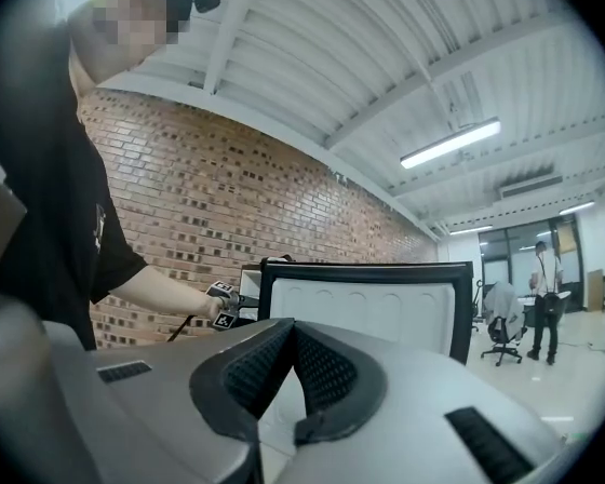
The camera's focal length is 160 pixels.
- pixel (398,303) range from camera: 10 inches
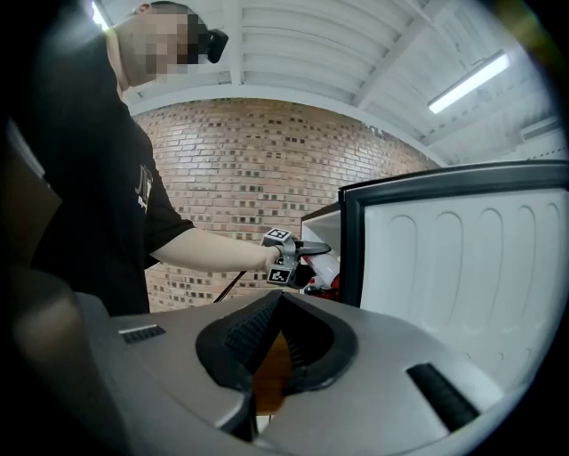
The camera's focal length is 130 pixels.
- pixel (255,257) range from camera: 13 inches
